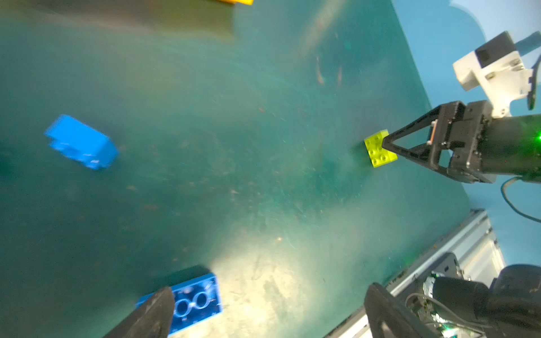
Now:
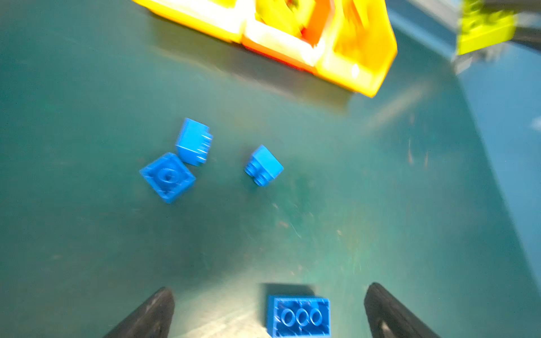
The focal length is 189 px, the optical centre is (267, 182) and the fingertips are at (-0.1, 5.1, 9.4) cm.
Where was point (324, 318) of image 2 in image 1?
[212, 298]
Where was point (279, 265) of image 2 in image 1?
[155, 257]
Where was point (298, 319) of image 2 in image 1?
[178, 311]
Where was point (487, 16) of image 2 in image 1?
out of view
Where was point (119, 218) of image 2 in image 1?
out of view
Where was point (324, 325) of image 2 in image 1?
[213, 305]
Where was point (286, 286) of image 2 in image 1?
[171, 276]
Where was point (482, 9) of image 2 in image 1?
out of view
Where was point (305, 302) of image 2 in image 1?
[188, 289]
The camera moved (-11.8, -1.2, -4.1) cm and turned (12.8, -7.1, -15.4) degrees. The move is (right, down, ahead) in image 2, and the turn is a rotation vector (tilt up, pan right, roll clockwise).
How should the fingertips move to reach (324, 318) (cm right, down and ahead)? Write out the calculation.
In image 1: (212, 298)
Lens distortion: small
With the camera's turn undone = (212, 298) rotated by (-12.8, 7.1, 15.4) degrees = (191, 339)
Shift in x = 191 - 324 = -133 px
Pixels from centre = 191 - 267 = -76 px
Depth = (focal length × move right - pixels from centre × move ahead) / shift = (189 × (-11.8) - (-76) × (-4.1)) / (-133) = (-2230.2 - 311.6) / (-133) = -2541.8 / (-133) = 19.1 cm
Right of the camera ≈ 5.8 cm
Down from the camera ≈ 12.9 cm
From the fingertips = (right, down, depth) - fingertips = (5.8, 12.9, 19.1) - (-0.1, 5.1, 9.4) = (5.9, 7.8, 9.7) cm
Between the fingers? no
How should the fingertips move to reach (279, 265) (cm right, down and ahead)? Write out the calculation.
In image 1: (155, 257)
Lens distortion: small
With the camera's turn undone = (155, 257) rotated by (-12.8, 7.1, 15.4) degrees = (154, 271)
Shift in x = 154 - 279 = -125 px
Pixels from centre = 154 - 267 = -113 px
Depth = (focal length × move right - pixels from centre × move ahead) / shift = (189 × (-11.8) - (-113) × (-4.1)) / (-125) = (-2230.2 - 463.3) / (-125) = -2693.5 / (-125) = 21.5 cm
Right of the camera ≈ 1.4 cm
Down from the camera ≈ 8.8 cm
From the fingertips = (right, down, depth) - fingertips = (1.4, 8.8, 21.5) - (-0.1, 5.1, 9.4) = (1.5, 3.7, 12.1) cm
Between the fingers? no
